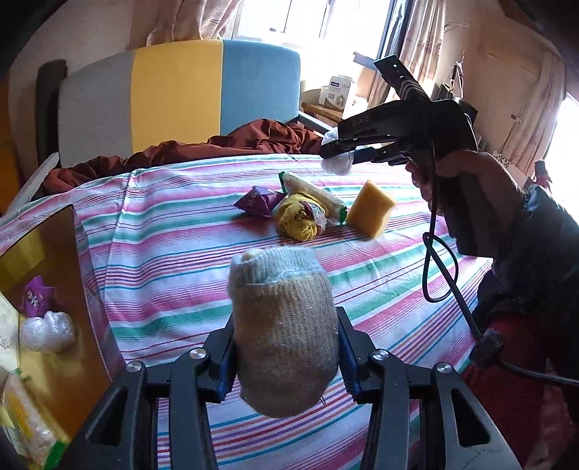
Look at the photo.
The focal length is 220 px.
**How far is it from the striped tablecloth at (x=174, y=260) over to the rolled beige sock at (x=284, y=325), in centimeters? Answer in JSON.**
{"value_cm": 18.3}

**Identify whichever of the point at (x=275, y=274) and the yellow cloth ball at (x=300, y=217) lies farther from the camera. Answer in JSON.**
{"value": "yellow cloth ball at (x=300, y=217)"}

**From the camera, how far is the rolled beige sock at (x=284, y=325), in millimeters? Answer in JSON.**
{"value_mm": 84}

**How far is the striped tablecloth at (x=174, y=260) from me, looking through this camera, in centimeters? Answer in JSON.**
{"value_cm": 21.9}

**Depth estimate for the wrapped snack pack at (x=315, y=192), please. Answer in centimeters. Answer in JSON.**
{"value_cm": 29.3}

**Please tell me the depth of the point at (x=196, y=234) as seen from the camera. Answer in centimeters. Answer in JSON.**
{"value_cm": 25.3}

